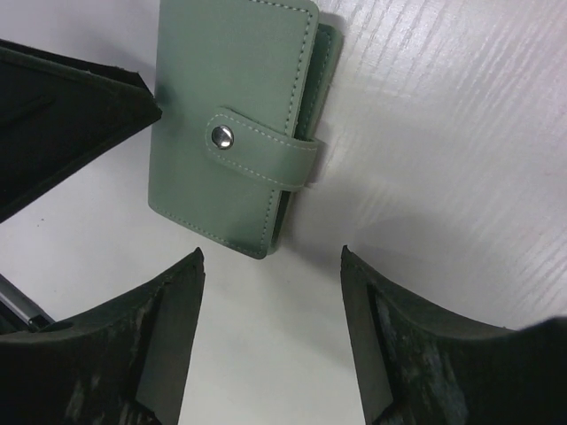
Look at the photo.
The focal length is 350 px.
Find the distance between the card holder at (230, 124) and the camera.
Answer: 13.6 centimetres
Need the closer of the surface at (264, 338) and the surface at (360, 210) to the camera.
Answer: the surface at (360, 210)
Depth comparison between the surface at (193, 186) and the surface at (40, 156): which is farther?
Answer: the surface at (193, 186)
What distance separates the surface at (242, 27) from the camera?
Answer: 12.5 centimetres
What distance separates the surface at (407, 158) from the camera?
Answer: 13.0 centimetres
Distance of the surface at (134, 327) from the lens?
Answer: 8.1 centimetres
